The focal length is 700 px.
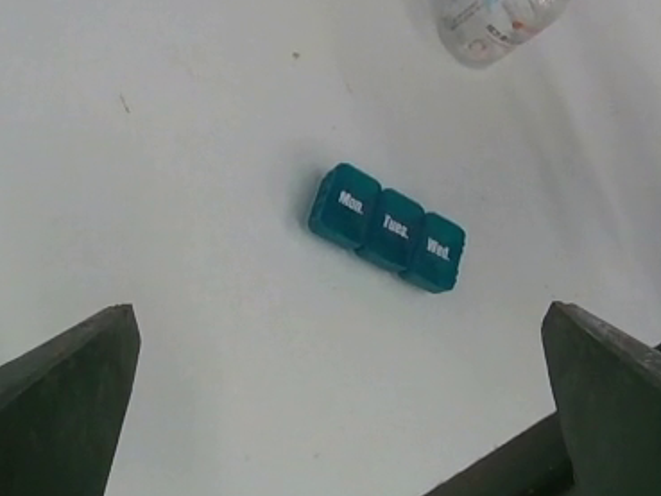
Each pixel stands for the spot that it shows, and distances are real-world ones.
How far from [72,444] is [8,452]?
21mm

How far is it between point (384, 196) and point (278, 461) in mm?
143

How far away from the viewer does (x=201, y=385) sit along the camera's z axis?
325mm

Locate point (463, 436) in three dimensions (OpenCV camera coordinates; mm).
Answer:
(73, 103, 387)

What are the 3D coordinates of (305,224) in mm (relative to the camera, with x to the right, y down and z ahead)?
(-13, -12, 371)

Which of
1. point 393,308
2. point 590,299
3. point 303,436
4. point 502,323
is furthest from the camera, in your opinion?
point 590,299

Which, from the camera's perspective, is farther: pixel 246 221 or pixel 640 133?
pixel 640 133

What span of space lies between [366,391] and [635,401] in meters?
0.266

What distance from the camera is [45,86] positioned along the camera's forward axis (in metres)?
0.324

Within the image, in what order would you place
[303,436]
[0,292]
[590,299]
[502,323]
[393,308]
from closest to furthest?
[0,292] → [303,436] → [393,308] → [502,323] → [590,299]

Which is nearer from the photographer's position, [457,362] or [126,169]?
[126,169]

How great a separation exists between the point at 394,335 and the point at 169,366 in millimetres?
124

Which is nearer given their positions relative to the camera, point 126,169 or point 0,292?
point 0,292

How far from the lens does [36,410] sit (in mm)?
105

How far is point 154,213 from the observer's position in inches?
13.14

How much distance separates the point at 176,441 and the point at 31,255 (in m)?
0.103

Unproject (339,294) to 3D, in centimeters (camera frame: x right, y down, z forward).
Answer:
(0.5, 2.4, 37.1)

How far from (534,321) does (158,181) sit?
24.2 cm

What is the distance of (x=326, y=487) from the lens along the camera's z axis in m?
0.343

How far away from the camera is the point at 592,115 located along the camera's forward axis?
50.5 centimetres

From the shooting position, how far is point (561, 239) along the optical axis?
1.510 feet

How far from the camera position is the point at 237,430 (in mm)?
328

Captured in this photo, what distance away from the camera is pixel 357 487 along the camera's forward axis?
0.350m
